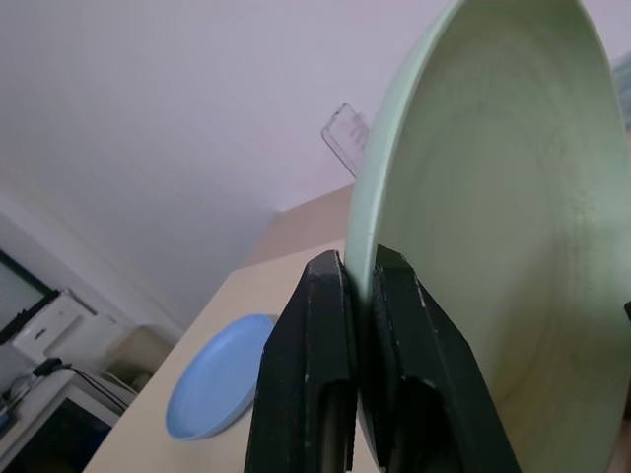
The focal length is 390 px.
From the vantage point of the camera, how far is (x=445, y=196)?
13.0cm

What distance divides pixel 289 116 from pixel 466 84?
724mm

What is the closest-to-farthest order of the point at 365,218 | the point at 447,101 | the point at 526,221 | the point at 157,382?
the point at 365,218, the point at 447,101, the point at 526,221, the point at 157,382

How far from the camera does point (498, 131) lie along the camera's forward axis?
0.498ft

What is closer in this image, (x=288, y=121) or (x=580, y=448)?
(x=580, y=448)

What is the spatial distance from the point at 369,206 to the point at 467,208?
0.079 metres

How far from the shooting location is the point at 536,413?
151 mm

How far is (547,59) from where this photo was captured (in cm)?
15.2

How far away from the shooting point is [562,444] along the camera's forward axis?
145 mm

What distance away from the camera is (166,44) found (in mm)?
813

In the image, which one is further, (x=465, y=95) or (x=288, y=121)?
(x=288, y=121)

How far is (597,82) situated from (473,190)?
0.082 metres

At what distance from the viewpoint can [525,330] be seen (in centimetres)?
16.6

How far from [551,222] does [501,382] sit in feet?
0.271

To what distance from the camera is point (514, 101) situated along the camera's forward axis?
0.152m

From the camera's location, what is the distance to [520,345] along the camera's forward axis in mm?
162

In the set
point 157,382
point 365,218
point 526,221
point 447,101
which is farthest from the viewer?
point 157,382

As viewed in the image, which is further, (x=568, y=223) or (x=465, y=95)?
(x=568, y=223)

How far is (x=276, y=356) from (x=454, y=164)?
0.323 ft

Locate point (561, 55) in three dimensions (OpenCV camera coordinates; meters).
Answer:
(0.099, -0.072, 0.153)

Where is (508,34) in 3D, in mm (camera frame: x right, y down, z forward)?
(68, -69, 133)

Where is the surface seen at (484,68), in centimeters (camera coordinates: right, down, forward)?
(5.9, -5.8, 13.2)

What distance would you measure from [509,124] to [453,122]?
0.042 metres
